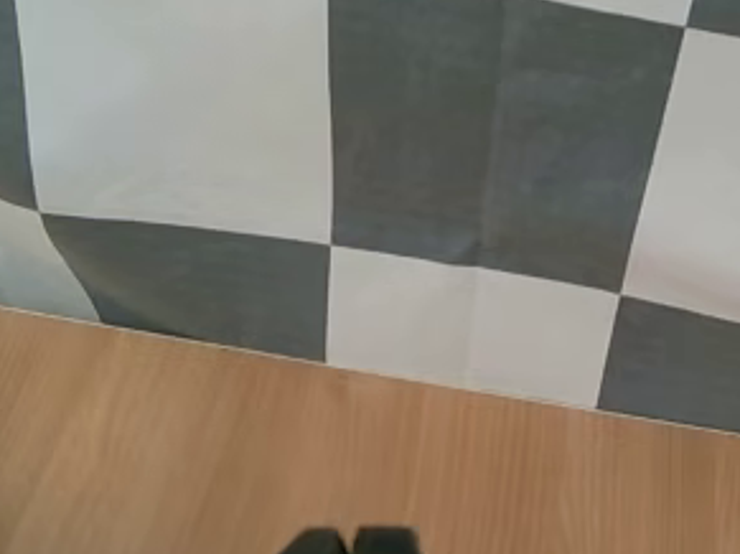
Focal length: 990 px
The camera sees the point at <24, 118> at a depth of 52.7 cm.
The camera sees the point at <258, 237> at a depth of 54.3 cm.
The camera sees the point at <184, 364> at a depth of 57.9 cm.
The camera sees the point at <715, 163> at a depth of 43.6 cm.
